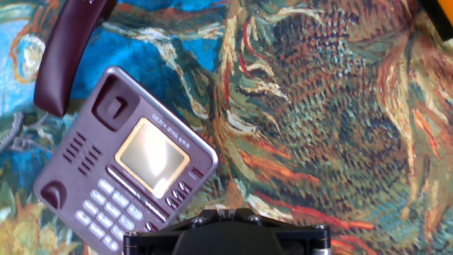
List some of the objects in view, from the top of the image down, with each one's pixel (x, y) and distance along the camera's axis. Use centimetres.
- maroon telephone handset: [76, 23], 39.6 cm
- maroon desk telephone: [125, 163], 37.8 cm

